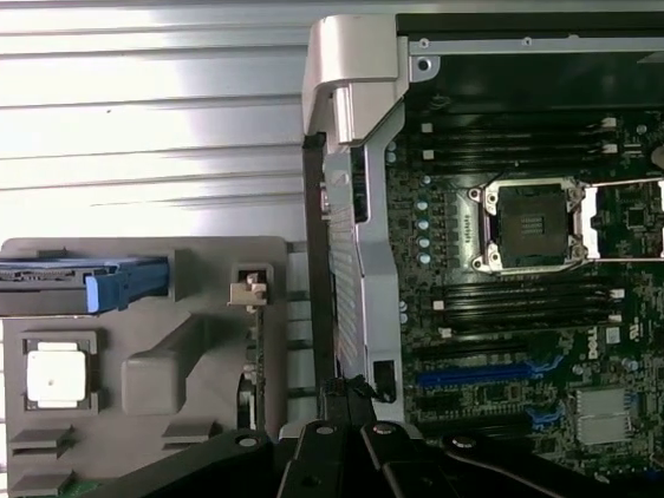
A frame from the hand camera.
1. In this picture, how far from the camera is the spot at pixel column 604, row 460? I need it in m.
0.386 m
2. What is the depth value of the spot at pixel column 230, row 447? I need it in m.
0.096 m
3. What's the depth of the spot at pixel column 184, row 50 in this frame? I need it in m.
0.367 m
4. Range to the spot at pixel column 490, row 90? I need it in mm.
300 mm
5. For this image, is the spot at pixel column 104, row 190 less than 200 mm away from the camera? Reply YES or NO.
NO
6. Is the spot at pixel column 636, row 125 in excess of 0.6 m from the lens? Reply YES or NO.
NO
